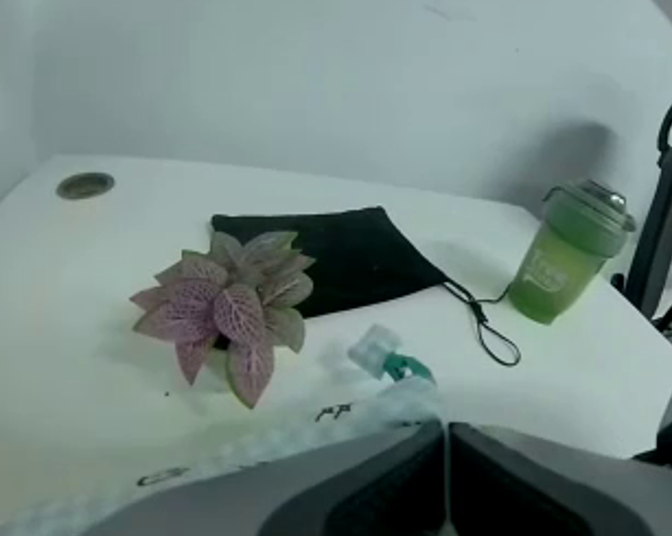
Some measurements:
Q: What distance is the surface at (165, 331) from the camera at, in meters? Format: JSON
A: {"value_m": 0.157}
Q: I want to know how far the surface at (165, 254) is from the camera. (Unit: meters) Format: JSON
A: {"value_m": 0.293}
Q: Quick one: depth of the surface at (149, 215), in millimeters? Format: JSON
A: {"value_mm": 336}
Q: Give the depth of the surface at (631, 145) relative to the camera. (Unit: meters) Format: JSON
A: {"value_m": 0.624}
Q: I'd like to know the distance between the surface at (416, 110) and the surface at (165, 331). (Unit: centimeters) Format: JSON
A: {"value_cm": 50.8}
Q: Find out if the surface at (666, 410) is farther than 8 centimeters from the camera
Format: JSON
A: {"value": true}
